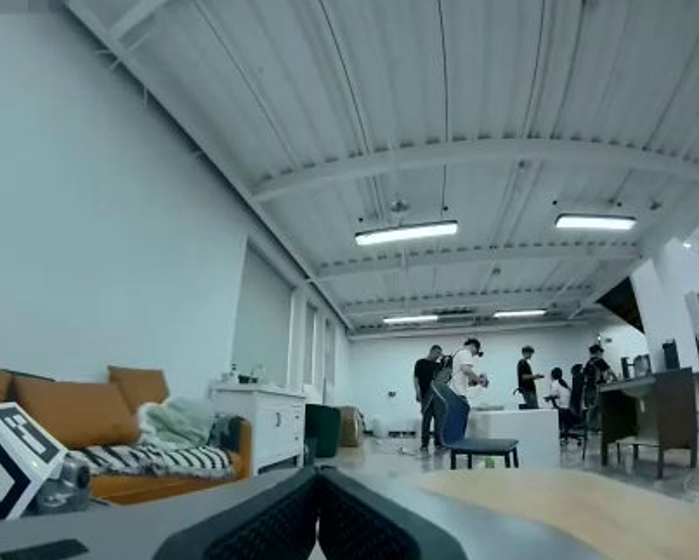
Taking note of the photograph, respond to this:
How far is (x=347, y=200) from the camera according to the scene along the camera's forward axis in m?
3.048

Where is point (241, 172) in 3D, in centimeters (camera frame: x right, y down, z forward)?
(-103.9, -111.0, 249.9)

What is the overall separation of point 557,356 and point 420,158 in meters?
4.811

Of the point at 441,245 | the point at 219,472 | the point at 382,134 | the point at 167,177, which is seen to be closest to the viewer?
the point at 219,472

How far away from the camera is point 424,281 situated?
463.8cm

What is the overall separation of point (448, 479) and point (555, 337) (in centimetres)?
567.8

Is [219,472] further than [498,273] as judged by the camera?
No

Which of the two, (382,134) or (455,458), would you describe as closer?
(455,458)

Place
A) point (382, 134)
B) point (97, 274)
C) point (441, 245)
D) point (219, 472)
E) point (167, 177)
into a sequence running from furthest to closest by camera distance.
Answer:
point (441, 245) > point (382, 134) > point (167, 177) > point (97, 274) > point (219, 472)

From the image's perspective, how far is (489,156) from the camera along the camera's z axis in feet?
7.319

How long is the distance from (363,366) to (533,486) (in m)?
4.451

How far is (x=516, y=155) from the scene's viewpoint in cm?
217.0

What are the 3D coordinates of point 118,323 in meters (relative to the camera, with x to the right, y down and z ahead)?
(-1.370, 0.194, 1.218)

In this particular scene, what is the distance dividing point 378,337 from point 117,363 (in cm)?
431.3

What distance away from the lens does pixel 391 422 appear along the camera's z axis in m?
4.380

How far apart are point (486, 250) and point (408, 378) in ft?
8.410

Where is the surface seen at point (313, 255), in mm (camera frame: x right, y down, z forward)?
(-549, -377, 4029)

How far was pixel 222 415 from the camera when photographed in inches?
51.14

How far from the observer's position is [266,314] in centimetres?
322.0

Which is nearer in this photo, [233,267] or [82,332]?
[82,332]

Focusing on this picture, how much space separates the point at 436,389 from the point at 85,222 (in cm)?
232.4

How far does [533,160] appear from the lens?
2.396m

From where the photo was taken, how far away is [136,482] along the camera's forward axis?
1.764 feet
